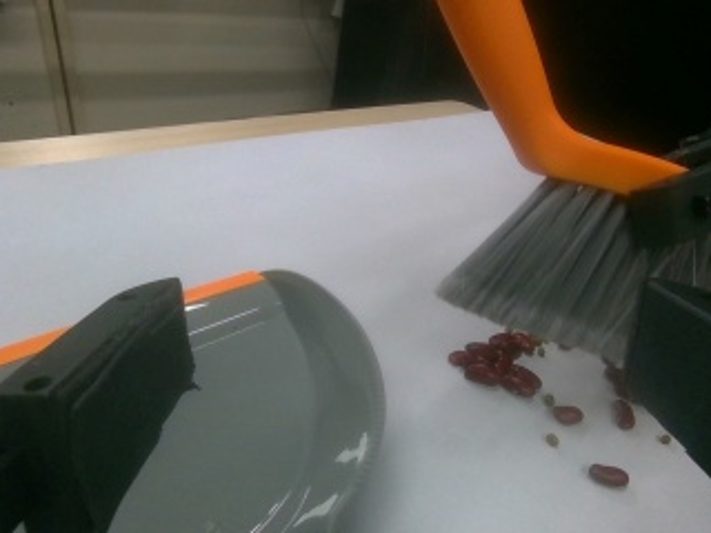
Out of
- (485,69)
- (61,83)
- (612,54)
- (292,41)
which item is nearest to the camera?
(485,69)

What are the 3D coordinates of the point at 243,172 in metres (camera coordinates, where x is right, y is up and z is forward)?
(-0.088, 0.074, 0.379)

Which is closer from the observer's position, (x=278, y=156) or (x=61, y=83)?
(x=278, y=156)

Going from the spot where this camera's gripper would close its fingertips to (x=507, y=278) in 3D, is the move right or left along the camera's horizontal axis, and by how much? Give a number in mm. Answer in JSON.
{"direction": "right", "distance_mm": 48}

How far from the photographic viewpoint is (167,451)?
17.4cm

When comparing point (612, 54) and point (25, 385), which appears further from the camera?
point (612, 54)

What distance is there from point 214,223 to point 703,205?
0.257 m

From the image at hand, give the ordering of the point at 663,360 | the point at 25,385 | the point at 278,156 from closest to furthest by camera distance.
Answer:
the point at 25,385
the point at 663,360
the point at 278,156

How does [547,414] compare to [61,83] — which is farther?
[61,83]

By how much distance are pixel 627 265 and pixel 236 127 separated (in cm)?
42.9

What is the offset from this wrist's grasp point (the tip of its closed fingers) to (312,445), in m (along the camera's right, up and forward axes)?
(-0.027, -0.062, 0.074)

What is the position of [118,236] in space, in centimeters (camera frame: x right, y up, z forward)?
(-13.9, 1.8, 28.4)

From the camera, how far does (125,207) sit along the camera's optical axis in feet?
1.017

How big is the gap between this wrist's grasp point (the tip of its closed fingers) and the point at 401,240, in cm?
22.0

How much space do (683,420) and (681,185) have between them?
121mm

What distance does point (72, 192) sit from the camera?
314mm

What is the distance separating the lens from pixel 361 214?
35.4cm

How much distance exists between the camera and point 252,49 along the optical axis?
5.115 feet

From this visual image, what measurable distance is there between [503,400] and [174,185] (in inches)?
10.27

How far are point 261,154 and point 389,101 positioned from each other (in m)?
1.206

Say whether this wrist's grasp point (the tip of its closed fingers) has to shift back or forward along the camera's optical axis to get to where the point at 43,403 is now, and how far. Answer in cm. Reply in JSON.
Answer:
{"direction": "back", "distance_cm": 5.7}

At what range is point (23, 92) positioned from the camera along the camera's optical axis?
3.963 feet

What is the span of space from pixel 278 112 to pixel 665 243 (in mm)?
1704

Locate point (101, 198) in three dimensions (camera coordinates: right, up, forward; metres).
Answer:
(-0.165, 0.044, 0.313)

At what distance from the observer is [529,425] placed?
214mm

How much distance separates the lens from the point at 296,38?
1.634 meters

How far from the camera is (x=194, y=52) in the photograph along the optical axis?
144.9 centimetres
